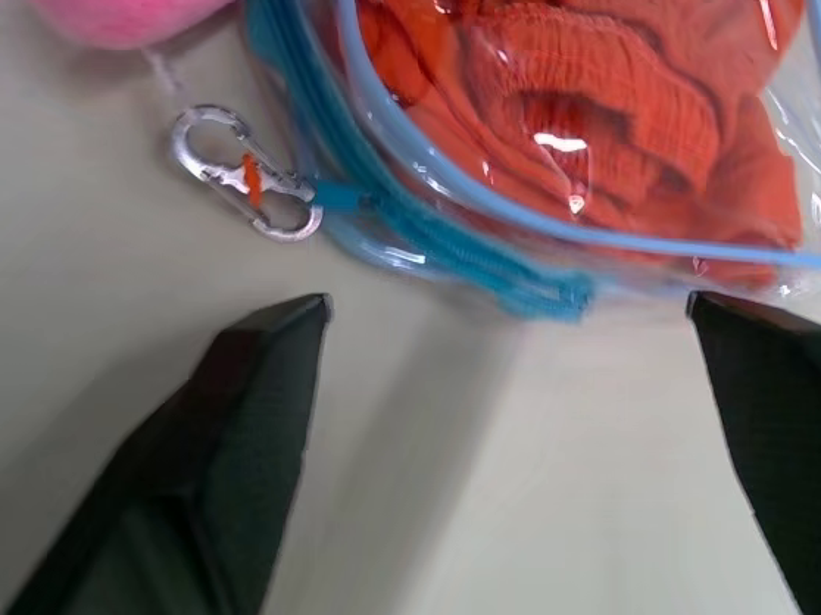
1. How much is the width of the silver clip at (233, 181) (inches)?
around 0.5 in
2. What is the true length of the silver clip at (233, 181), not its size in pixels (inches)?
around 1.4 in
